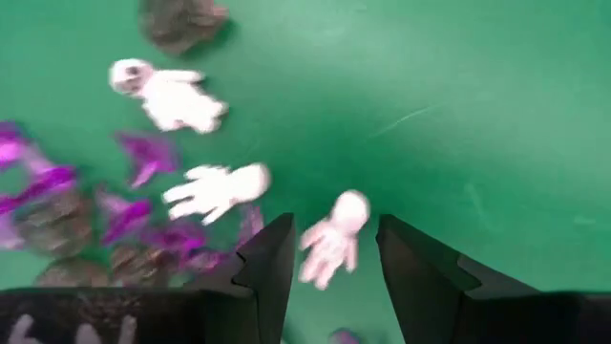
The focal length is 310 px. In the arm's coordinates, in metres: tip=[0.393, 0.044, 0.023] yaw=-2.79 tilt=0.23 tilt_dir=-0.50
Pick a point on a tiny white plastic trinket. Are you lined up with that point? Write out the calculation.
Tiny white plastic trinket: pixel (330, 237)
Where the gripper would land: (335, 224)
Gap right in the picture ≈ -0.002 m
Gap up in the picture ≈ -0.005 m
Picture right, in the arm's axes = (cos(yaw), sin(yaw)) = (cos(-2.79), sin(-2.79)) = (-0.939, -0.344)
Picture up, in the arm's axes = (-sin(yaw), cos(yaw)) = (0.344, -0.939)
Move = gap right × picture right + gap up × picture up = -0.002 × (-0.939, -0.344) + (-0.005) × (0.344, -0.939) = (0.000, 0.005) m
Goal = tip + move = (0.393, 0.044) + (0.000, 0.005) = (0.393, 0.049) m
Length of the move = √(0.000² + 0.005²) = 0.005 m
Lined up (within 0.02 m)? 0.005 < 0.02, so yes
